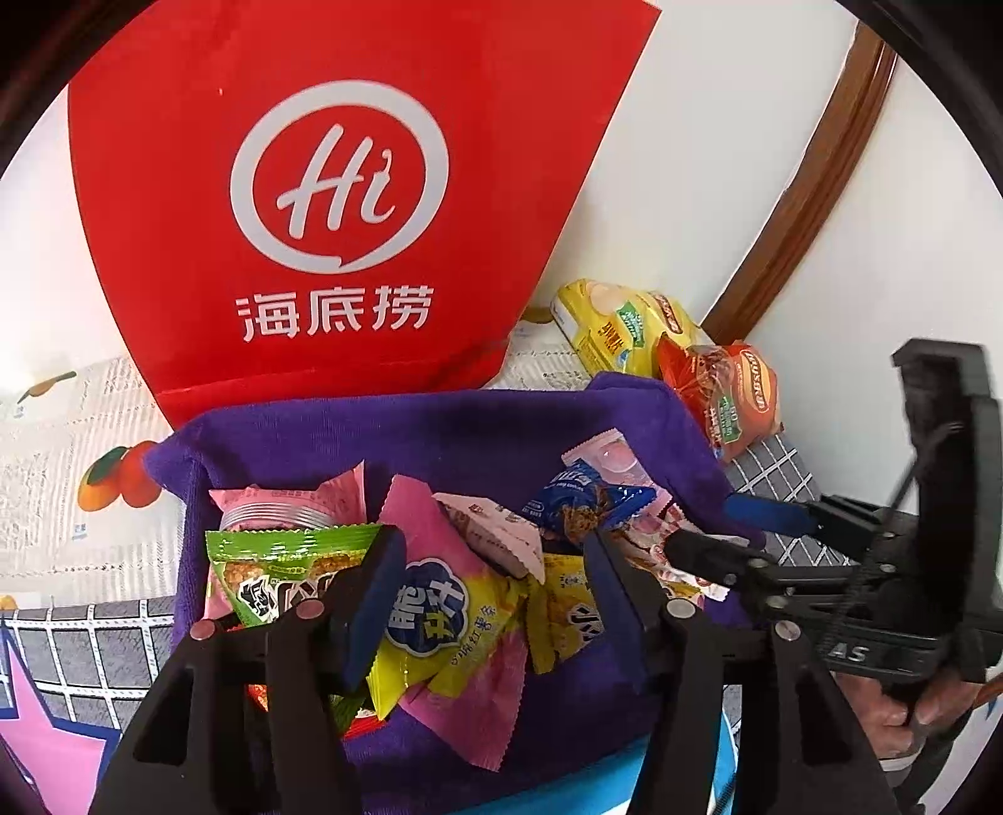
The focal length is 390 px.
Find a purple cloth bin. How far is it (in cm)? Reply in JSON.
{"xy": [389, 433], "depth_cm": 21.5}
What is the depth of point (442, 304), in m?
0.19
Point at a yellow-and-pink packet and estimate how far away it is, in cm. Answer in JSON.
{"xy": [439, 609], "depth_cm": 12.4}
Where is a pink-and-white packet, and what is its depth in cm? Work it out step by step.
Location: (496, 527)
Edge pixels: (436, 502), (543, 561)
Size in pixels = sqrt((543 - 436)^2 + (561 - 502)^2) = 122 px
Actual size: about 5.2 cm
Distance = focal length * actual size / size in pixels = 390 * 5.2 / 122 = 16.6 cm
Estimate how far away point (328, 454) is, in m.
0.20
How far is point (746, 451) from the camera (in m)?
0.34
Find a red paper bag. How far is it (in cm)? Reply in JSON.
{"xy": [339, 207], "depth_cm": 12.2}
